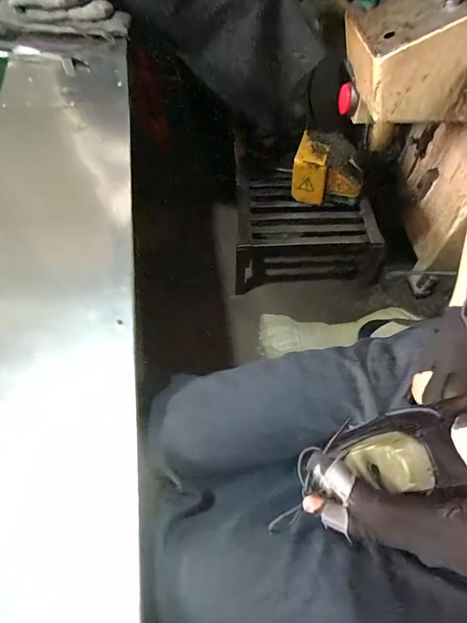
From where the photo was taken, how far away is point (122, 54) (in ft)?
2.680

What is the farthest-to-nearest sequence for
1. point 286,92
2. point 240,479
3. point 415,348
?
point 286,92 > point 415,348 > point 240,479

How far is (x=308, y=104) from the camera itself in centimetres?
116.7

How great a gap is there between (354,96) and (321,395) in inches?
31.81

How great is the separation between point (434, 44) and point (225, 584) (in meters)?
0.877

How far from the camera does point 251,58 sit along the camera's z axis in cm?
90.5

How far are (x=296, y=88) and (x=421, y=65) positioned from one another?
0.490 meters

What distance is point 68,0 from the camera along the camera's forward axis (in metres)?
0.759

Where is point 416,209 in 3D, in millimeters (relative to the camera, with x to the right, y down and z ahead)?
(645, -350, 1233)

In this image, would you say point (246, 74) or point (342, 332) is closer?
point (342, 332)

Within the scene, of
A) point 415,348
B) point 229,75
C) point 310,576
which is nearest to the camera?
point 310,576

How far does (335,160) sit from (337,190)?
89 mm

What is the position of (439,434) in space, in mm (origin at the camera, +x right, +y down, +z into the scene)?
(134, 81, 221)

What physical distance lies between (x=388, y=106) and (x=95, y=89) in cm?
60.1

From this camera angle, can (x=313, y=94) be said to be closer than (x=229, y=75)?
No

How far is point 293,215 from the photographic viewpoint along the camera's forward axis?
3.878 feet

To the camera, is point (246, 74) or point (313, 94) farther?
point (313, 94)

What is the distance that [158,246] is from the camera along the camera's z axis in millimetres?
1241

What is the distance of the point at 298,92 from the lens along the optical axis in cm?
110.8

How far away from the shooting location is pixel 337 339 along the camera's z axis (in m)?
0.626

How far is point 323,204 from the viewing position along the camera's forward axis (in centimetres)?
117.6

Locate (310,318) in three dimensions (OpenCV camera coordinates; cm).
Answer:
(30.0, 3.4, 134.8)

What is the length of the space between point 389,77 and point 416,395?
625mm
